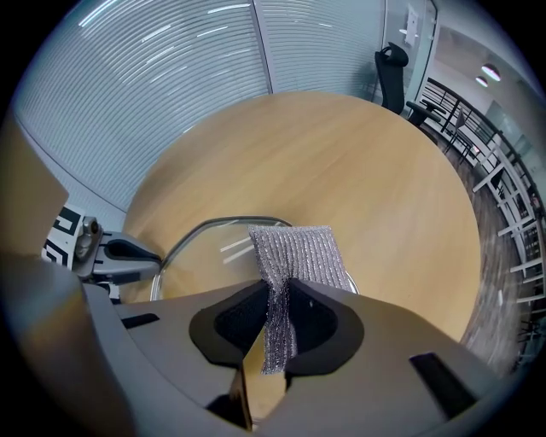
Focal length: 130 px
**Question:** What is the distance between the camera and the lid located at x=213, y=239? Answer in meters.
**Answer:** 0.179 metres

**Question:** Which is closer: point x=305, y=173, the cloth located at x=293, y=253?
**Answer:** the cloth located at x=293, y=253

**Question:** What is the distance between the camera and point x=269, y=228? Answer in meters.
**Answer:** 0.126 metres

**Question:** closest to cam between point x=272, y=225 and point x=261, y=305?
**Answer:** point x=261, y=305

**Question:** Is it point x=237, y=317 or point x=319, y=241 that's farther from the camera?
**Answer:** point x=319, y=241

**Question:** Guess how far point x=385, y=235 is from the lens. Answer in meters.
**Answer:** 0.141 metres

